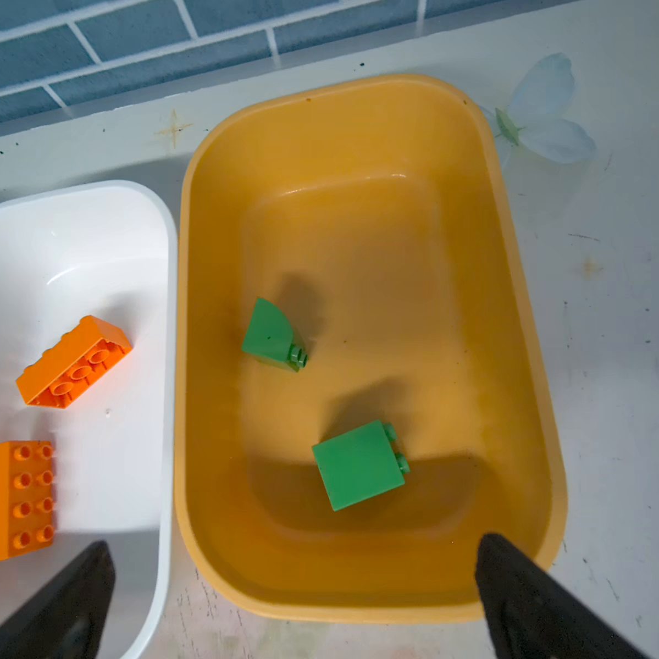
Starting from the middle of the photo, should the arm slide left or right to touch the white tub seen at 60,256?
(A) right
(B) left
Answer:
B
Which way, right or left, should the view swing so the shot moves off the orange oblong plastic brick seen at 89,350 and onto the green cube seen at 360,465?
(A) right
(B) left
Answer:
A
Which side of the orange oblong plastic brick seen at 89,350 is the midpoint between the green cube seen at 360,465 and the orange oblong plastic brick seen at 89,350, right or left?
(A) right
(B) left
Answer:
A
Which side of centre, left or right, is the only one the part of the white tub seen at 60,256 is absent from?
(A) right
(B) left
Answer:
A
